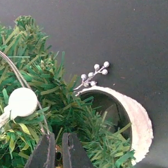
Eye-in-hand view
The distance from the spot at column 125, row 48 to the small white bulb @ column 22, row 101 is twenty-four centimetres.
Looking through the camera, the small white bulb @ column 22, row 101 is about eleven centimetres away.
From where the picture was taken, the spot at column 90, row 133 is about sixteen centimetres away.
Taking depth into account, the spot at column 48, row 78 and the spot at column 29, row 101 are three centimetres apart.
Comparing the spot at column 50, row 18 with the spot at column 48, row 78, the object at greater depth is the spot at column 50, row 18.
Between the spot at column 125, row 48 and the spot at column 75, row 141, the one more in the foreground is the spot at column 75, row 141.
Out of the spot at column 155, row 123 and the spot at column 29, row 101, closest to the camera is the spot at column 29, row 101.
